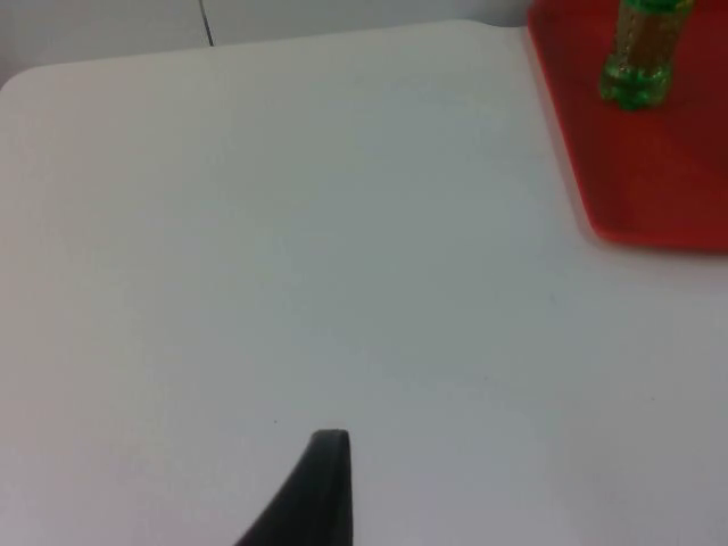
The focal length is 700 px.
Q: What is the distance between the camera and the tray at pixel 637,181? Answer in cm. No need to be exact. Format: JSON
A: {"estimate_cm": 57}
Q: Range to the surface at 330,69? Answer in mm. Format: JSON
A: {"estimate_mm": 696}
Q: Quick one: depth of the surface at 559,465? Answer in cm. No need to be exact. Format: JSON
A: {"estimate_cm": 42}
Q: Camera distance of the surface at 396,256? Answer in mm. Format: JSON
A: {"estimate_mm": 529}
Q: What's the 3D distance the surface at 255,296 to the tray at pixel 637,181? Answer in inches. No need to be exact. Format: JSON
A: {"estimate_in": 13}
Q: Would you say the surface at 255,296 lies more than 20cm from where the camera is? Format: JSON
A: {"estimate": true}
